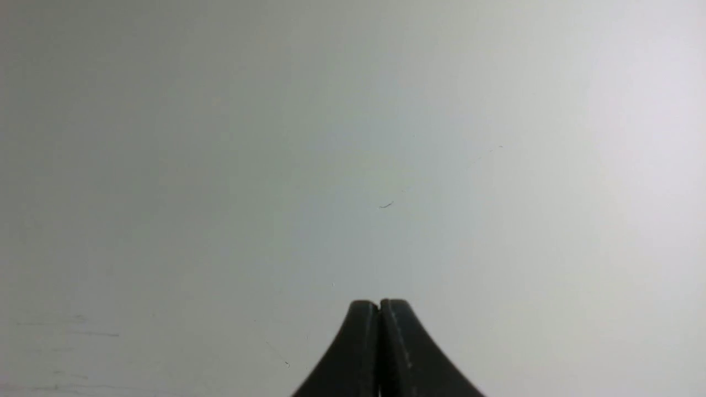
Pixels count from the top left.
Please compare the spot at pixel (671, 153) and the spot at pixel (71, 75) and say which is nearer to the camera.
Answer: the spot at pixel (71, 75)
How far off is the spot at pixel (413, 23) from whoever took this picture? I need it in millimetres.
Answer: 392mm
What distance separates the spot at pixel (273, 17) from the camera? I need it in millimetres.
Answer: 374mm
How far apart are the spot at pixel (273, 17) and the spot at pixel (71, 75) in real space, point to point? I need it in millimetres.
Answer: 151mm
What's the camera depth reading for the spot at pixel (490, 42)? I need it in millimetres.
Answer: 403mm
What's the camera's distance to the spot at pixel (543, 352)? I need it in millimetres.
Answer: 401mm
